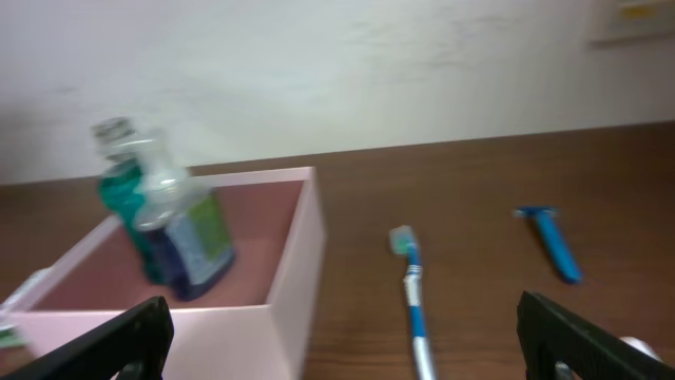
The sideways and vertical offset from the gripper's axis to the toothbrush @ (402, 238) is 71 millimeters right and 129 millimeters down.
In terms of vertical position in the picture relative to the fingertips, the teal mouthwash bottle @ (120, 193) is further up.
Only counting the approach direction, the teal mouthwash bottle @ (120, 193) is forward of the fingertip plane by 208 millimeters.
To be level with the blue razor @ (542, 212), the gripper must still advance 256 millimeters.
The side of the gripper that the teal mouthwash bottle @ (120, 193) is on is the left.
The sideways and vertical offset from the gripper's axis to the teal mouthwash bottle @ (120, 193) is 197 millimeters left and 62 millimeters down.
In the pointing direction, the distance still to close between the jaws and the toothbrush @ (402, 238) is 240 millimeters.
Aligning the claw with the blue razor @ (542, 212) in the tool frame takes 225 millimeters right and 106 millimeters down.
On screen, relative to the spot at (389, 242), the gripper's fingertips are lower.
